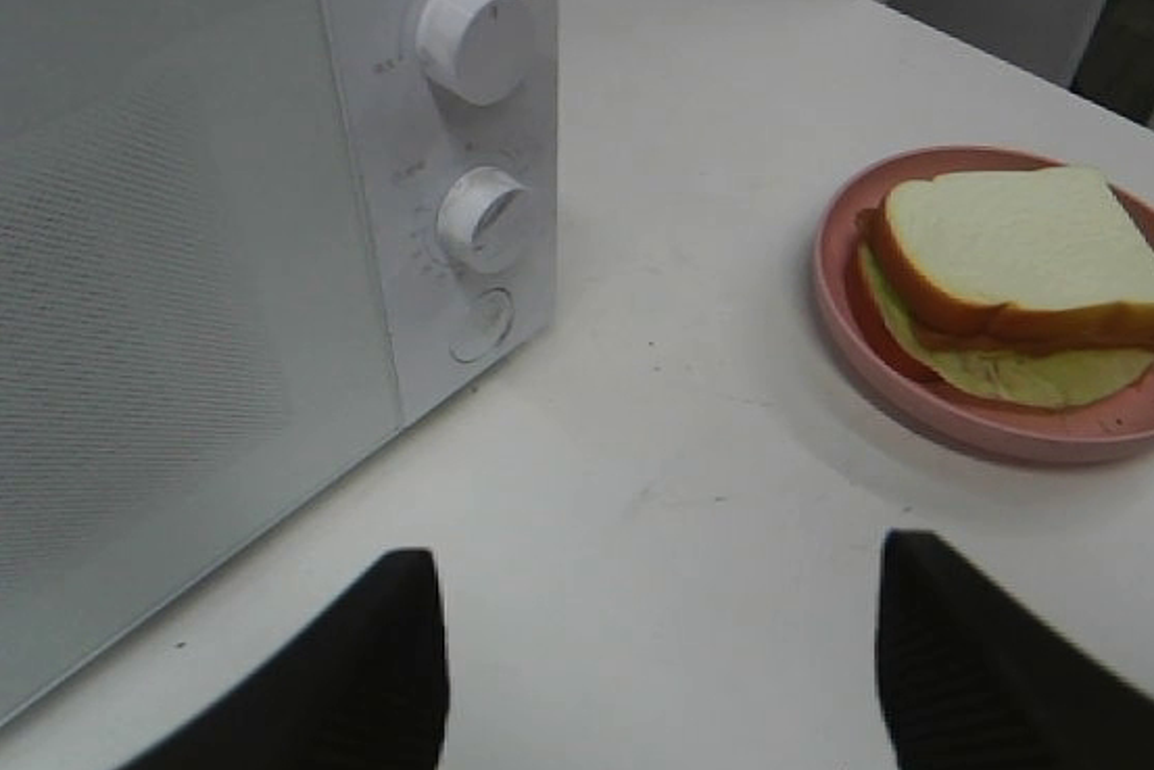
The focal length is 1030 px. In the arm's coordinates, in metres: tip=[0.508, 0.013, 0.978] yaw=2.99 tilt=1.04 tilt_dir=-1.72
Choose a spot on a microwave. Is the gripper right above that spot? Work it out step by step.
Microwave: at (278, 132)
Where the gripper would land: below the picture
Gap right in the picture ≈ -0.106 m
Gap up in the picture ≈ 0.185 m
Picture right, in the arm's axes = (cos(yaw), sin(yaw)) = (cos(2.99), sin(2.99)) = (-0.989, 0.151)
Picture up, in the arm's axes = (-sin(yaw), cos(yaw)) = (-0.151, -0.989)
Move = gap right × picture right + gap up × picture up = -0.106 × (-0.989, 0.151) + 0.185 × (-0.151, -0.989) = (0.077, -0.199) m
Goal = tip + move = (0.508, 0.013) + (0.077, -0.199) = (0.585, -0.186) m
Length of the move = √(0.077² + (-0.199)²) = 0.213 m
Lined up (within 0.02 m)? 0.213 ≥ 0.02, so no
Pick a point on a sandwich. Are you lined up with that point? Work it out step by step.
Sandwich: at (1011, 284)
Where the gripper would land: below the picture
Gap right in the picture ≈ 0.155 m
Gap up in the picture ≈ 0.260 m
Picture right, in the arm's axes = (cos(yaw), sin(yaw)) = (cos(2.99), sin(2.99)) = (-0.989, 0.151)
Picture up, in the arm's axes = (-sin(yaw), cos(yaw)) = (-0.151, -0.989)
Move = gap right × picture right + gap up × picture up = 0.155 × (-0.989, 0.151) + 0.260 × (-0.151, -0.989) = (-0.193, -0.234) m
Goal = tip + move = (0.508, 0.013) + (-0.193, -0.234) = (0.315, -0.221) m
Length of the move = √((-0.193)² + (-0.234)²) = 0.303 m
Lined up (within 0.02 m)? 0.303 ≥ 0.02, so no
